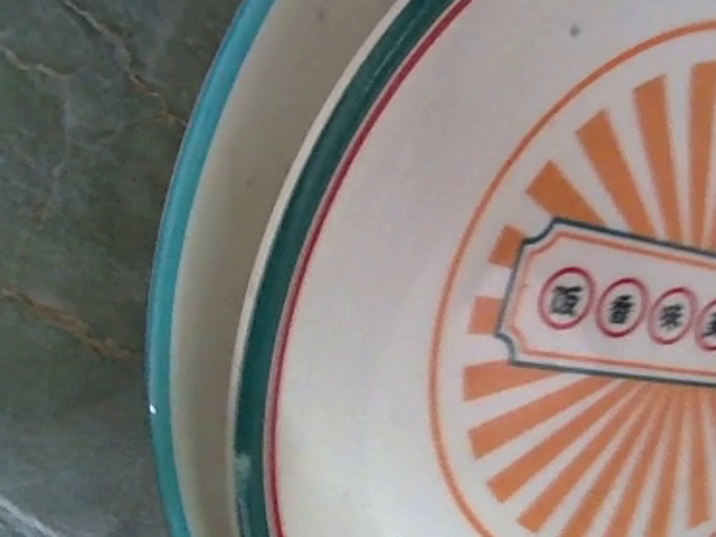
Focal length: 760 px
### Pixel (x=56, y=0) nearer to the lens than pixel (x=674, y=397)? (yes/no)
yes

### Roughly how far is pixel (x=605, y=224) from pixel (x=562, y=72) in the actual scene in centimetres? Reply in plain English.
Just about 2.8cm.

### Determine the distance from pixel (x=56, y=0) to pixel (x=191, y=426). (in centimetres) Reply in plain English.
roughly 6.0cm

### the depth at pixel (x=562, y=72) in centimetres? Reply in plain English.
Maybe 11.6cm.

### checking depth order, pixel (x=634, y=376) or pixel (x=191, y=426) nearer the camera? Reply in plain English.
Pixel (x=191, y=426) sits closer.

